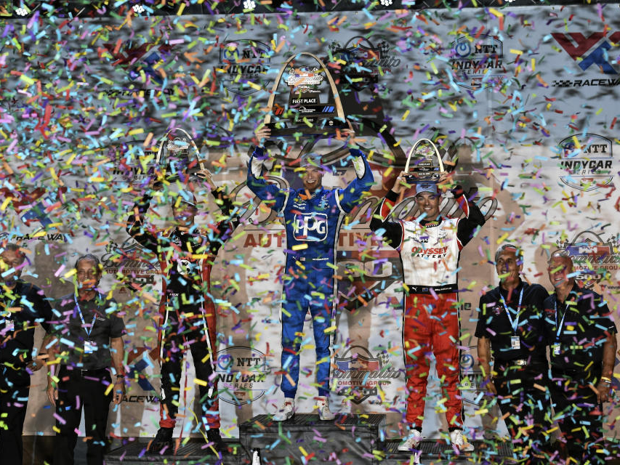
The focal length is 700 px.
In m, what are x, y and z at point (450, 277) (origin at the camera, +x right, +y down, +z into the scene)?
(1.04, 0.34, 5.13)

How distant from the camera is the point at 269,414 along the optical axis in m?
5.46

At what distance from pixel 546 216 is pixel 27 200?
172 inches

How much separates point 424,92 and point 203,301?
2468 mm

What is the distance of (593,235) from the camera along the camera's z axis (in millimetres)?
5585

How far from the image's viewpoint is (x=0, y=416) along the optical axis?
5162 millimetres

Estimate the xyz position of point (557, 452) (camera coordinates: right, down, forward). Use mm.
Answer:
(1760, 1561, 4926)

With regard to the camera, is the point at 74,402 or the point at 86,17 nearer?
the point at 74,402

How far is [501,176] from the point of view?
5.66 meters

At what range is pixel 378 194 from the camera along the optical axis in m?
5.79

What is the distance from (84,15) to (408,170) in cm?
313

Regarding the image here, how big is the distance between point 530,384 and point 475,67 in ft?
8.46

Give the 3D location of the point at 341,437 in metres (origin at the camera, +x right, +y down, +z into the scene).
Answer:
(0.22, 1.42, 4.83)

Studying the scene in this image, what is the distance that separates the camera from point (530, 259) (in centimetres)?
563

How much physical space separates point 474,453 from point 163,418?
2.27m

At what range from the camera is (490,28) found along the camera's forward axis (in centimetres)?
574

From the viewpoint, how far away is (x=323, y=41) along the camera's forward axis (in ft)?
19.2

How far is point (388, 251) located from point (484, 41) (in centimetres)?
191

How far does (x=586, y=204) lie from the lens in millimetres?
5589
